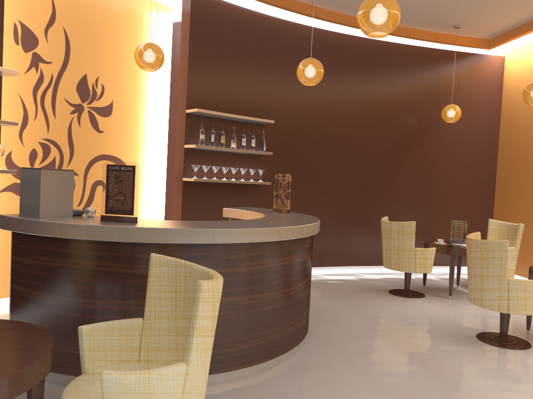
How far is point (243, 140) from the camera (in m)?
6.314
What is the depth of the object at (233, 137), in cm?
625.8
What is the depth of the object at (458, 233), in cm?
643.7
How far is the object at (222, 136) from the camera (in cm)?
613.3
